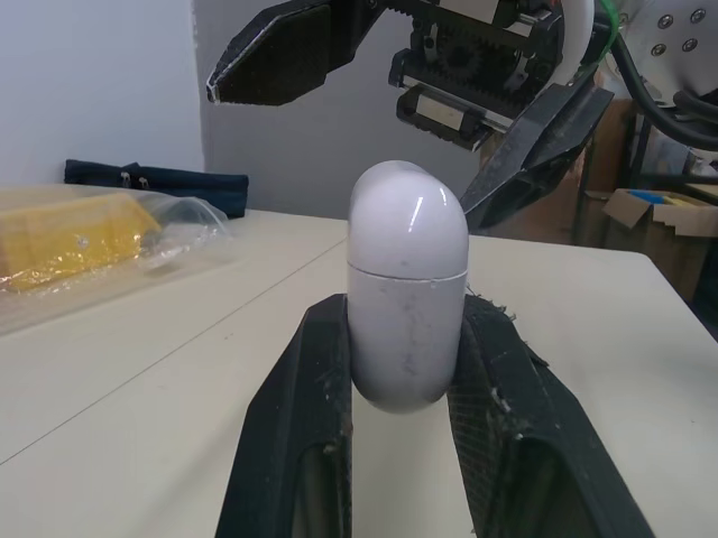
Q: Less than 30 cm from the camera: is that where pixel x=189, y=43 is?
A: No
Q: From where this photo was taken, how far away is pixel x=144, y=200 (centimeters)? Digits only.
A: 50.5
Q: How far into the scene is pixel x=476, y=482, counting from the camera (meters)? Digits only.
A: 0.069
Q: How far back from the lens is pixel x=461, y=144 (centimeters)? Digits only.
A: 16.6
